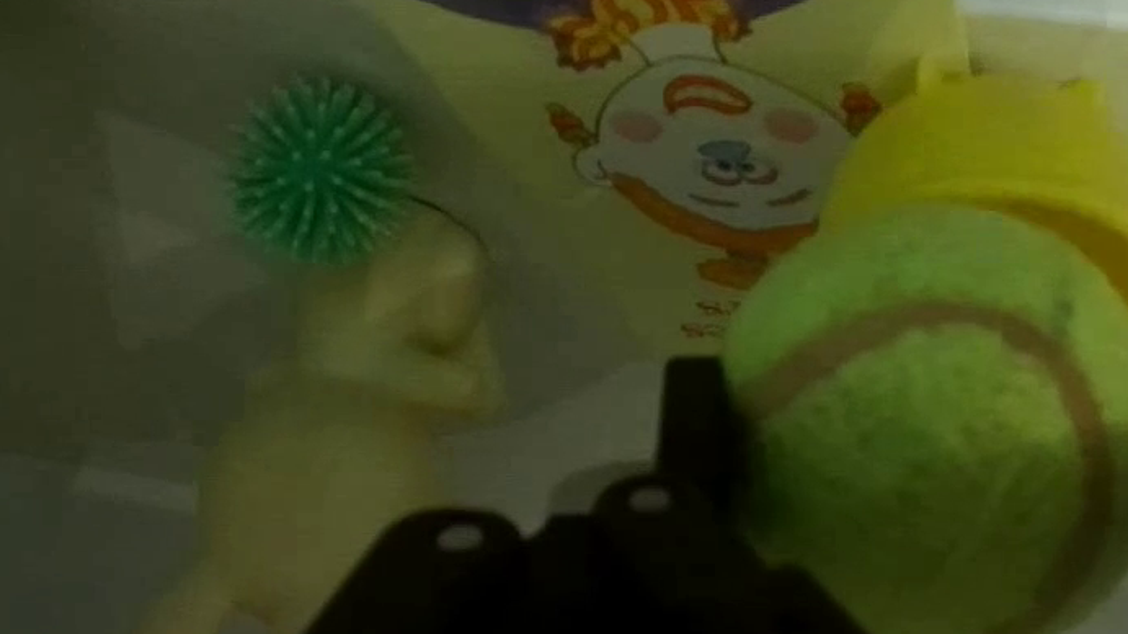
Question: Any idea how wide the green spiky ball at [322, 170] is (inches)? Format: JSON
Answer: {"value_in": 1.4}

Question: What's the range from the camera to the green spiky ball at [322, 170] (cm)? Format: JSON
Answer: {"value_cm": 24.0}

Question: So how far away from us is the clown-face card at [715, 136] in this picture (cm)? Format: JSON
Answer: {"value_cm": 22.9}

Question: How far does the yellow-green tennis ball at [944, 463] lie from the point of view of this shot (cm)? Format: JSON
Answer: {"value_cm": 14.1}

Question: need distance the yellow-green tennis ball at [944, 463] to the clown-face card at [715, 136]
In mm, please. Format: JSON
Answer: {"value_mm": 103}

